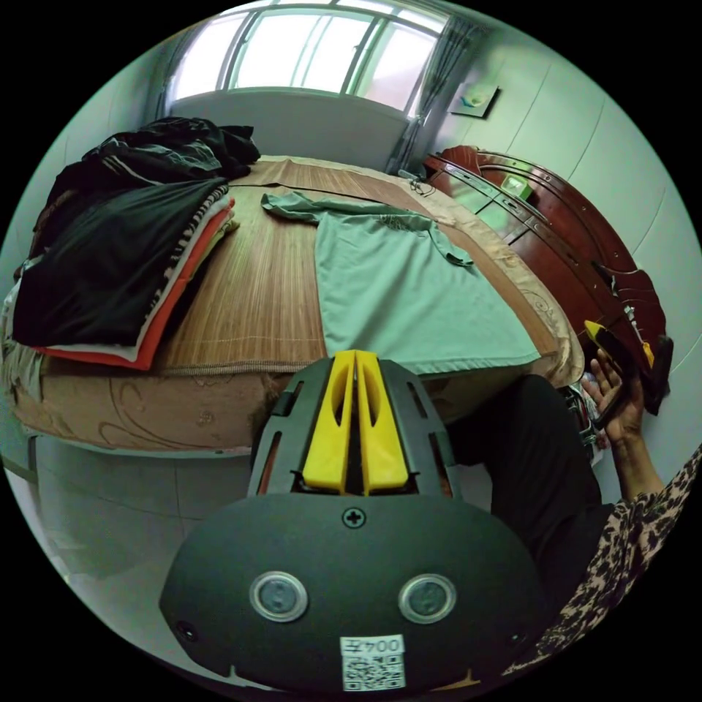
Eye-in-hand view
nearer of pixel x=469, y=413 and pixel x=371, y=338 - Pixel x=371, y=338.
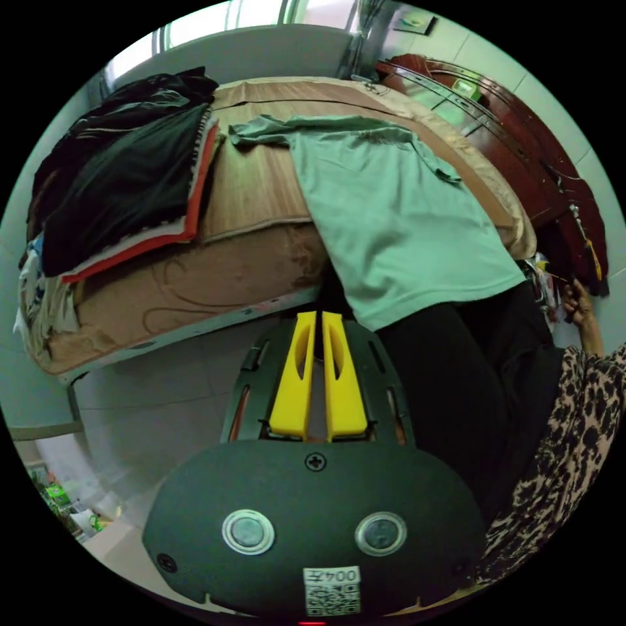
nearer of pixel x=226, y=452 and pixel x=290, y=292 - Pixel x=226, y=452.
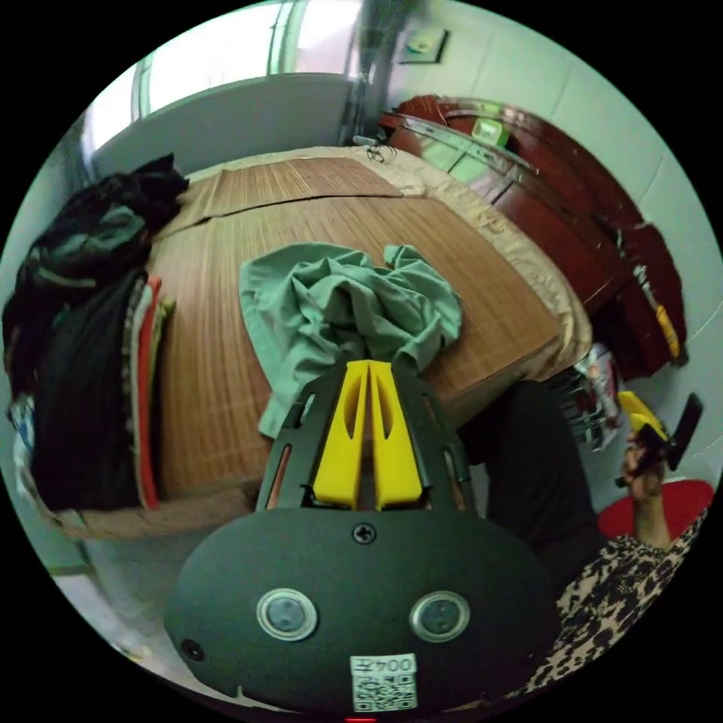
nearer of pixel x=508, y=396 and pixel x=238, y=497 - Pixel x=238, y=497.
